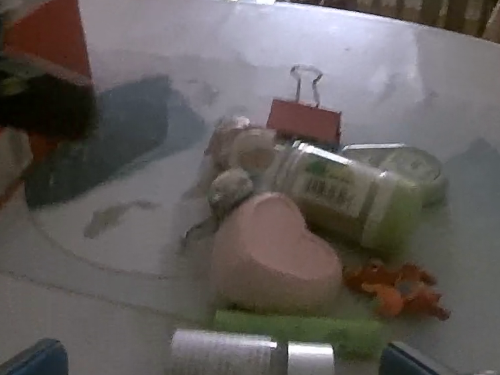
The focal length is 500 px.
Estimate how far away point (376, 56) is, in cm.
47.3
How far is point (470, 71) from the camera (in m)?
0.459
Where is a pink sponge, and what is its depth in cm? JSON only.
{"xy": [268, 266], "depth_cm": 23.6}
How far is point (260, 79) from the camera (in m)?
0.435
